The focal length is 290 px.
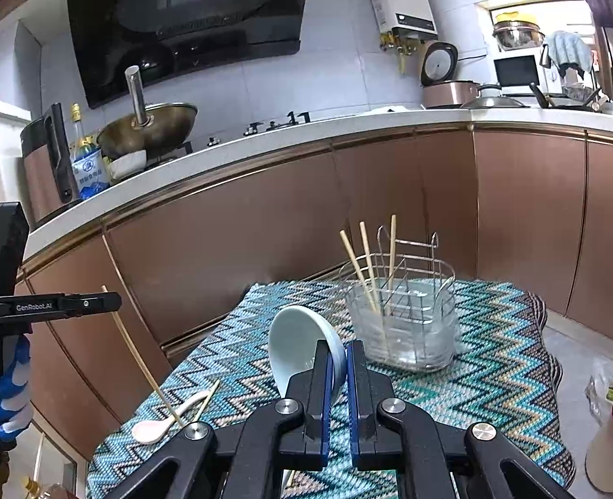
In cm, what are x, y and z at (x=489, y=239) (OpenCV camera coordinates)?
(72.4, -5.4, 100.0)

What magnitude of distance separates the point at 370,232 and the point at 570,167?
0.683 meters

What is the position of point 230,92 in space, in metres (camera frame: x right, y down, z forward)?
(-0.328, -0.654, 1.066)

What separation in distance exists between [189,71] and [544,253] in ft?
4.947

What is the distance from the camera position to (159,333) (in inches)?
24.77

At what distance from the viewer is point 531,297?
40.0 centimetres

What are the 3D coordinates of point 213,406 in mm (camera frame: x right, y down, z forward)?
(-144, 228, 374)

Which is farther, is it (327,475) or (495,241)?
(495,241)

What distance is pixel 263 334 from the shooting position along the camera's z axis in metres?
0.516

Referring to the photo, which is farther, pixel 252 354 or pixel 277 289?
pixel 277 289

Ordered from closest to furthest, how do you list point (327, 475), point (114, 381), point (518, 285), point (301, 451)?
point (301, 451)
point (327, 475)
point (114, 381)
point (518, 285)

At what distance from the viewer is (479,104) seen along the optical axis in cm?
87.2

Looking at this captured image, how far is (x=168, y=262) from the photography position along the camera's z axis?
60.4 cm

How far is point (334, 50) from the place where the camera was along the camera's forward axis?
3.873ft

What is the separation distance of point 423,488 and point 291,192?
67.7 cm

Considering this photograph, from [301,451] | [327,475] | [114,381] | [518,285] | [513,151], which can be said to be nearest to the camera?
[301,451]

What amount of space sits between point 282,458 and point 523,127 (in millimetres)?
1055

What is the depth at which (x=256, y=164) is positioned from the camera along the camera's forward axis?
636 mm

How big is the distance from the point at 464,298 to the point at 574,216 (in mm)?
622

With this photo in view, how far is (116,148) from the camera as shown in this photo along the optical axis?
0.661m

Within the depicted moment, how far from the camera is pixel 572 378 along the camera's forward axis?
1.876 feet

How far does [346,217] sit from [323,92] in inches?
31.18
